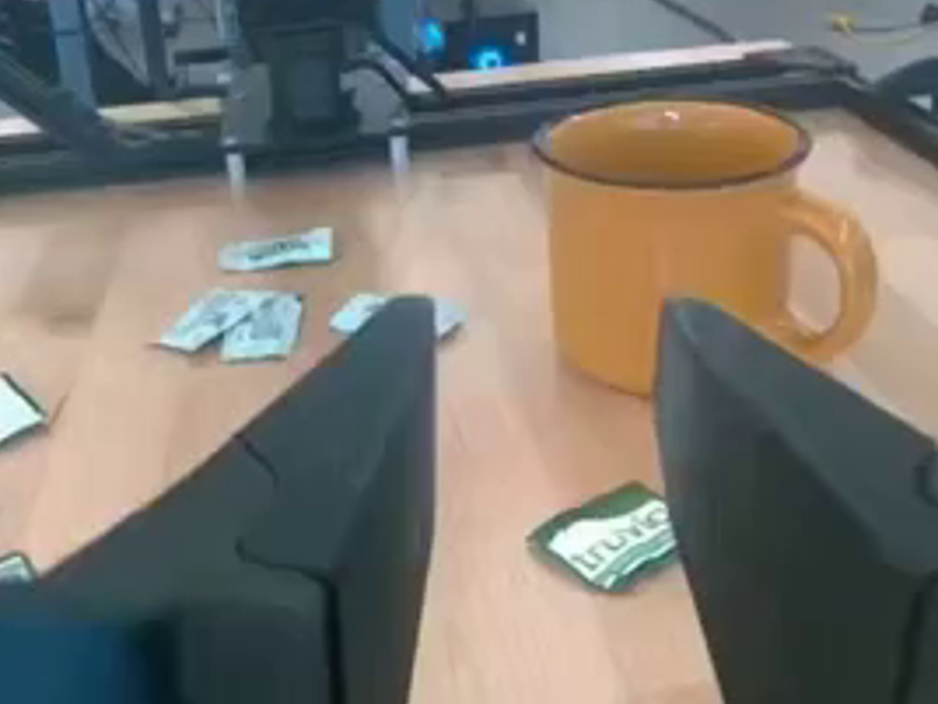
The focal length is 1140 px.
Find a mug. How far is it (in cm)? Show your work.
Location: (687, 208)
Edges: (549, 264), (849, 210)
Size in pixels = √((849 − 549)² + (264 − 210)²) = 305 px
Real size ≈ 11.7 cm
Distance = focal length × real size ÷ size in pixels = 1140 × 11.7 ÷ 305 = 43.7 cm
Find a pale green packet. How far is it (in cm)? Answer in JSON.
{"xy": [607, 537], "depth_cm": 37.3}
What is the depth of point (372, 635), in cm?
7.2
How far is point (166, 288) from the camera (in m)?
0.590
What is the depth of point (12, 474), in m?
0.437
